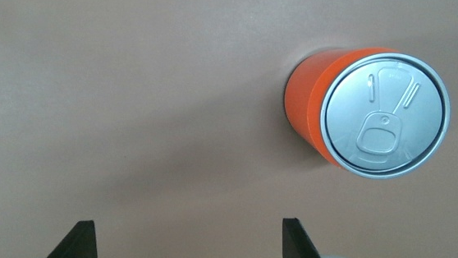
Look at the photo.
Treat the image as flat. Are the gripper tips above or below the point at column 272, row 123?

The gripper tips appear below the point at column 272, row 123 in the image.

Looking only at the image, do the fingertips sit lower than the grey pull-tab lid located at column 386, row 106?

Yes.

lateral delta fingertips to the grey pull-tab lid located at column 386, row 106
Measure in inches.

Just about 9.6 inches to the right.

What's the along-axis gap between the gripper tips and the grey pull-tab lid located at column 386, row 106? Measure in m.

0.253 meters or so.

